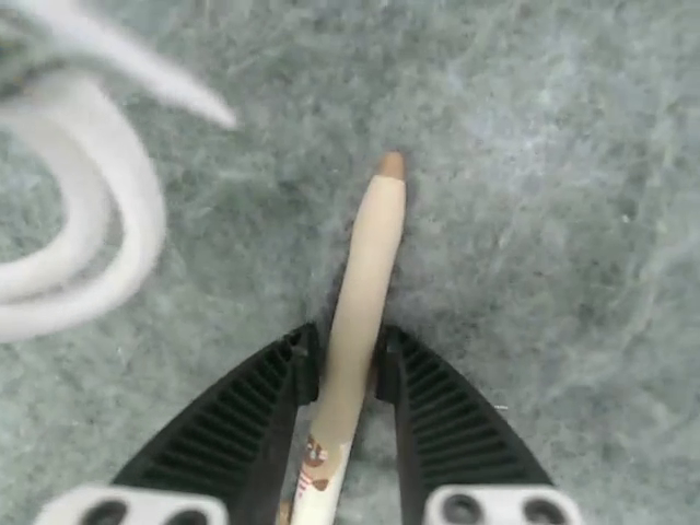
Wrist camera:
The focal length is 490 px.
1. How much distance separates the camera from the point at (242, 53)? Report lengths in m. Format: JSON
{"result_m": 0.123}
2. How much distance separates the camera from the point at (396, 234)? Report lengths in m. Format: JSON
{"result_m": 0.117}
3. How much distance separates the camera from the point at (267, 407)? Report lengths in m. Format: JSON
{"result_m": 0.101}
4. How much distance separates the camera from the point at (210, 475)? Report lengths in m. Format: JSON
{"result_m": 0.084}
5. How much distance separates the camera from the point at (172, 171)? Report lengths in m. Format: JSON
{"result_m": 0.129}
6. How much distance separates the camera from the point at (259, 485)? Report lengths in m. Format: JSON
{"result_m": 0.090}
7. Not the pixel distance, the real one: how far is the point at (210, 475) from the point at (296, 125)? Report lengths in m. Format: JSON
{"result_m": 0.081}
